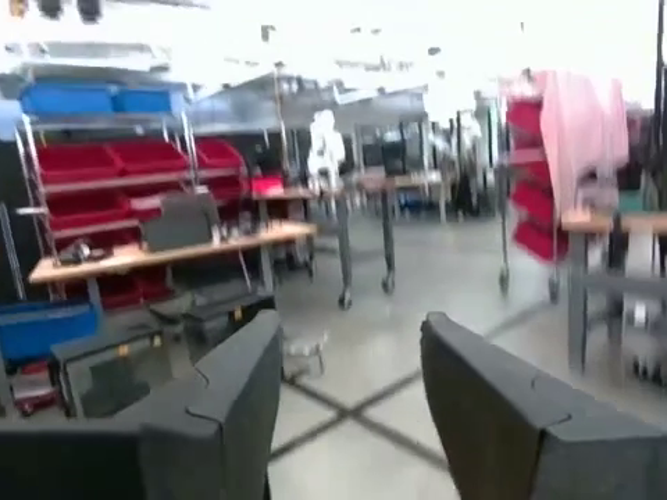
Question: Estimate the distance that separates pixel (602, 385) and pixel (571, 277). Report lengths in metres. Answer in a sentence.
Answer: It comes to 0.54 m.

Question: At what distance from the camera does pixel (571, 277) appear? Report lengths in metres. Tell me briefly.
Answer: 2.34 m from the camera.

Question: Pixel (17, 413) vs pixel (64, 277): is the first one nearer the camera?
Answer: yes

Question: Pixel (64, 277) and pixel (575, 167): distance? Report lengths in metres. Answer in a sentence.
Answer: I get 3.66 m.

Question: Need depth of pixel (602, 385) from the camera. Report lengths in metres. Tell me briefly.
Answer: 2.22 m from the camera.

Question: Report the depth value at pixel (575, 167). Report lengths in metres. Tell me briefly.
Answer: Close to 3.56 m.

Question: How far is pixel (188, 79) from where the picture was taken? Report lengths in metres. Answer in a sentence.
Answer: That's 4.33 m.

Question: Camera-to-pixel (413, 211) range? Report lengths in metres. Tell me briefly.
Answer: Roughly 6.95 m.

